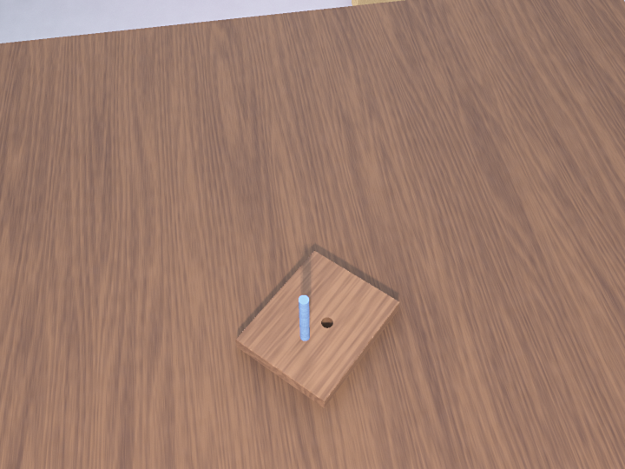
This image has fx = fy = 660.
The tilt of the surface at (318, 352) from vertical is 90°.
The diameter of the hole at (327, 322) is 0.8 centimeters.
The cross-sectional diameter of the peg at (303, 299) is 0.6 centimeters.
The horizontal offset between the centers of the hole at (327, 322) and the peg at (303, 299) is 1.7 centimeters.
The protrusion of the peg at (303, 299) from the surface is 4.6 centimeters.
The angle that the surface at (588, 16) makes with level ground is 0°.
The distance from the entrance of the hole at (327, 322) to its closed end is 0.8 centimeters.
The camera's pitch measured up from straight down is 36°.
